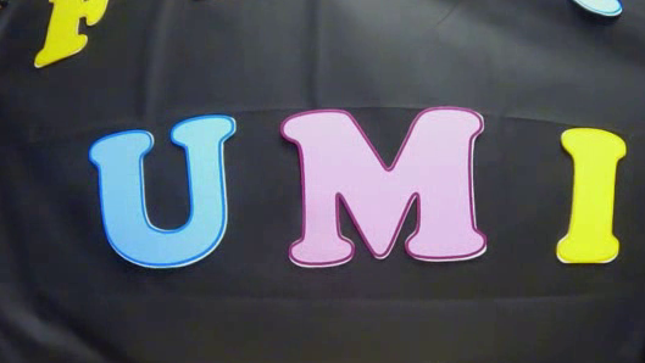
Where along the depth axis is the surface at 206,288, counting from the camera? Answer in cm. About 71.4 cm.
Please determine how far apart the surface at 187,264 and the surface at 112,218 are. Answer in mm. About 202 mm.
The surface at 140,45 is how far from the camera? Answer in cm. About 74.7 cm.
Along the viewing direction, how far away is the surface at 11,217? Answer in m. About 0.797 m.
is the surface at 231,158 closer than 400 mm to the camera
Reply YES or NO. NO.
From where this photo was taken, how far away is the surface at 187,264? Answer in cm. About 71.9 cm.
